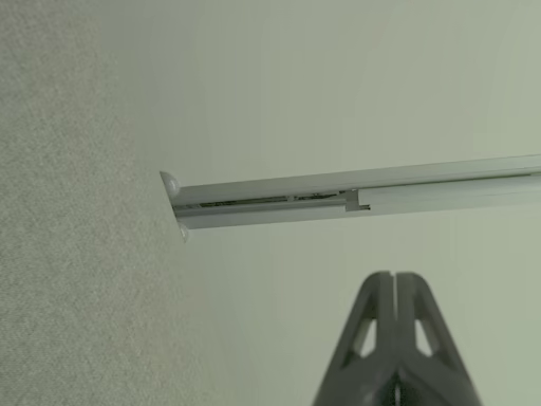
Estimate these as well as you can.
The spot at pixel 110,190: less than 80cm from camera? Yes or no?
yes
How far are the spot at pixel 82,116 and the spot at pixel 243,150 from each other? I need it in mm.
432mm
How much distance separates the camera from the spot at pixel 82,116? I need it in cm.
32.3cm
